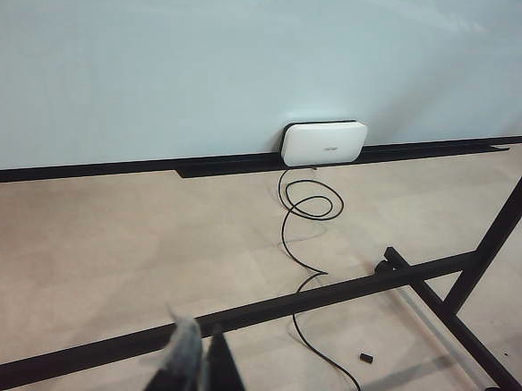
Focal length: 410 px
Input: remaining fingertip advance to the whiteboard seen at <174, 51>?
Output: around 0.400 metres
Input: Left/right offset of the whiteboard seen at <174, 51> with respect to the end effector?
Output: left 0.072 metres
